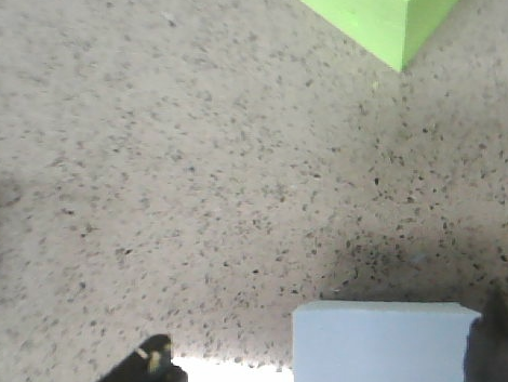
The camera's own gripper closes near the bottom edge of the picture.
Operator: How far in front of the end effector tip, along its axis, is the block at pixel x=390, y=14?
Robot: 10.6 cm
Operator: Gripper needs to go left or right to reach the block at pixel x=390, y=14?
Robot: Right
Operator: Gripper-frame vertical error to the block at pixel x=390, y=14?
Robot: Up 7.3 cm
